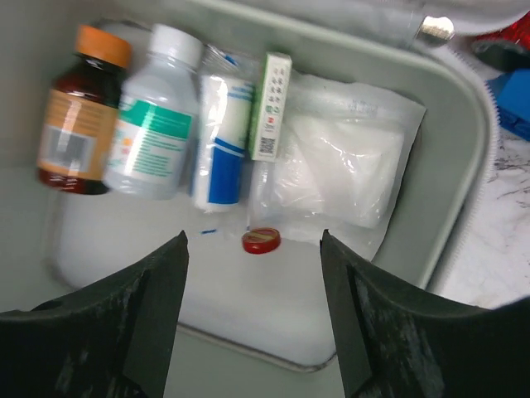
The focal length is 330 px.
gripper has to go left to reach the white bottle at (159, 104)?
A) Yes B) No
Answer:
A) Yes
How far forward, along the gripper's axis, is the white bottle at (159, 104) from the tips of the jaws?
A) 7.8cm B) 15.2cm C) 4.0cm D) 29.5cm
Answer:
A) 7.8cm
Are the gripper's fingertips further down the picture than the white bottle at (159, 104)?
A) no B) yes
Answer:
B) yes
